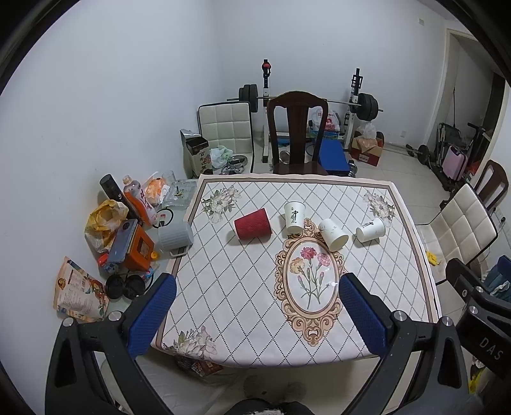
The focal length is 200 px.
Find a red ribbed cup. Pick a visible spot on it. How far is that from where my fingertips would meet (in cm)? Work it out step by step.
Where the fingertips would meet: pixel (256, 267), depth ≈ 13.1 cm
Red ribbed cup: pixel (252, 224), depth ≈ 58.3 cm
Ahead = object depth - fingertip depth = 58.3 - 13.1 = 45.2 cm
Right of the fingertips ≈ -1.0 cm
Down from the fingertips ≈ -1.1 cm
Straight-line distance = √(ahead² + right² + down²) = √(45.2² + (-1.0)² + (-1.1)²) = 45.2 cm
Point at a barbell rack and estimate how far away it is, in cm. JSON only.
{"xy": [354, 105], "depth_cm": 169.4}
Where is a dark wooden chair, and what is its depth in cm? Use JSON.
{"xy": [299, 134], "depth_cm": 125.3}
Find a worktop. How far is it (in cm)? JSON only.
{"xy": [224, 287], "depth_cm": 52.8}
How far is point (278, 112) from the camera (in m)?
2.223
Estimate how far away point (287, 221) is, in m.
0.615
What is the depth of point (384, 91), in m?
1.705
